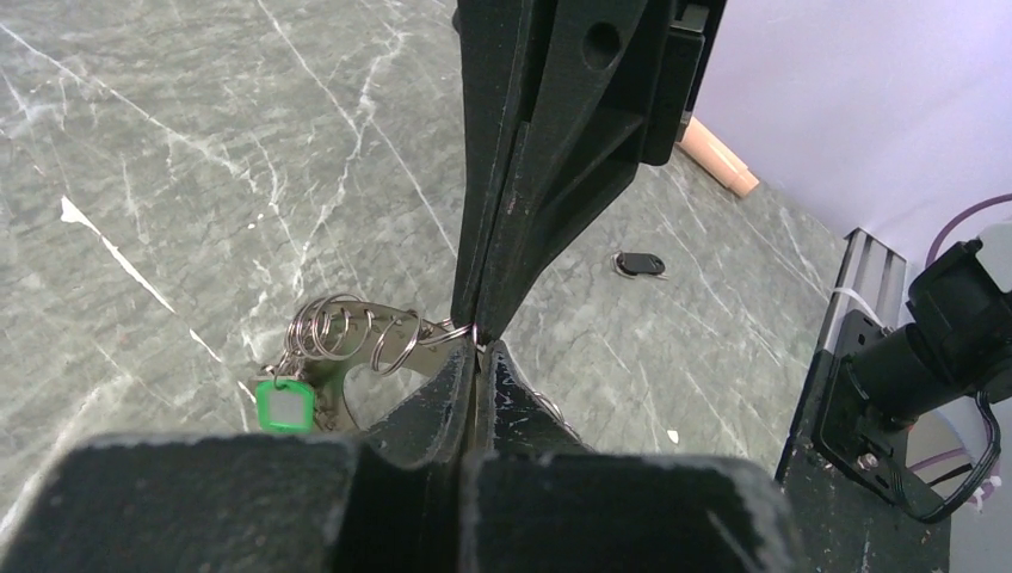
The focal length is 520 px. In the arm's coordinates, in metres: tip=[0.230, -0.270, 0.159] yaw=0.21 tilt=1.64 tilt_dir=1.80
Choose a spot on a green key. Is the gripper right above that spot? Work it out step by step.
Green key: pixel (284, 404)
Going straight down, the gripper lands at: (483, 350)
Offset right in the image ≈ -0.056 m
Offset up in the image ≈ 0.012 m (as if seen from straight overhead; perspective puts the point's pixel below the landing spot)
Image right, in the arm's axes = (cos(yaw), sin(yaw)) = (cos(0.21), sin(0.21)) = (0.978, 0.208)
Image up, in the arm's axes = (-sin(yaw), cos(yaw)) = (-0.208, 0.978)
Move = offset right × image right + offset up × image up = -0.056 × (0.978, 0.208) + 0.012 × (-0.208, 0.978) = (-0.057, 0.000) m
New position = tip + move = (0.230, -0.270) + (-0.057, 0.000) = (0.173, -0.270) m
Distance to move = √((-0.057)² + 0.000²) = 0.057 m
Lined up (within 0.02 m)? 0.057 ≥ 0.02, so no
